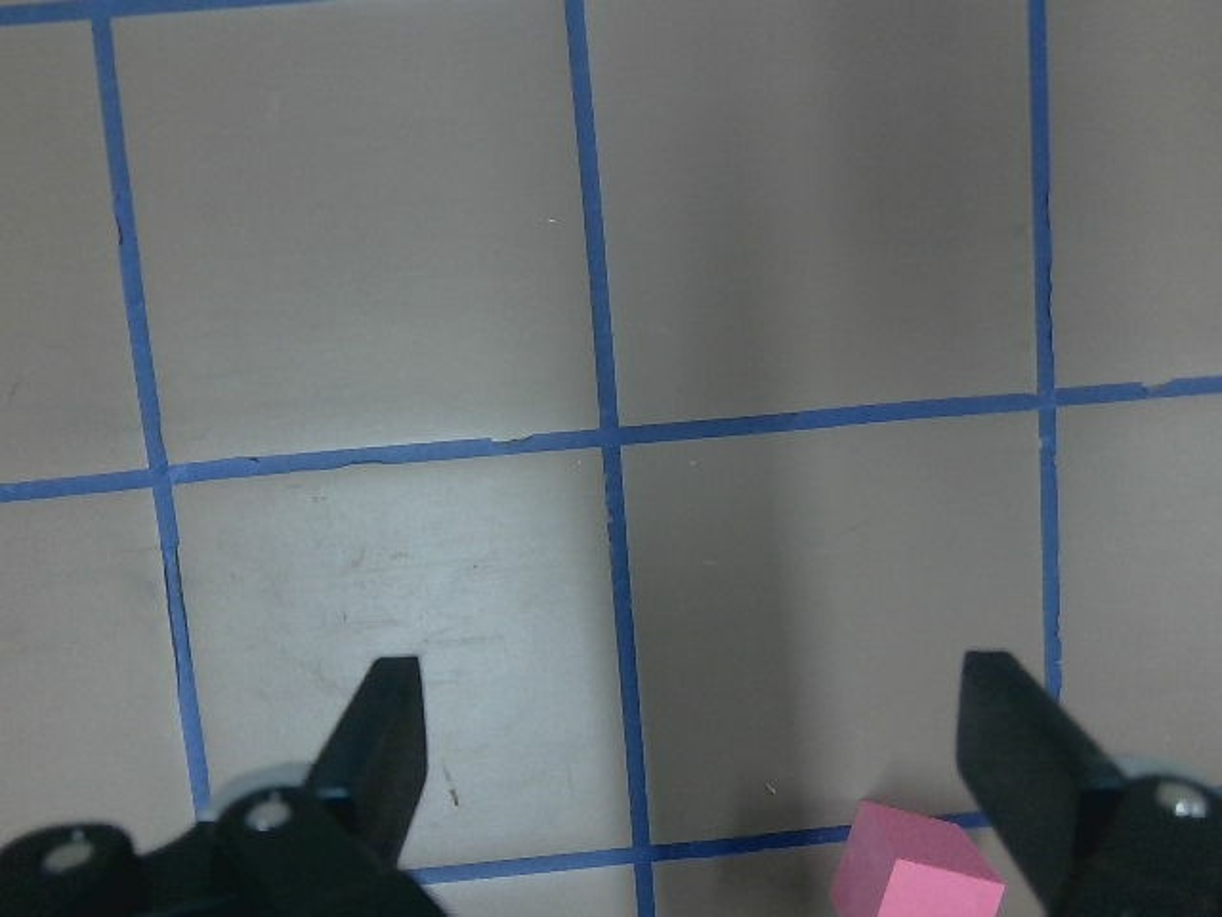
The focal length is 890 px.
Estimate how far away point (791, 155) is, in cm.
46.6
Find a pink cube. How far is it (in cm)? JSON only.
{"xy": [909, 864], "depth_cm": 44.4}
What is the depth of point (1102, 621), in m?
0.501
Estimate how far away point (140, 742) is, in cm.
48.2
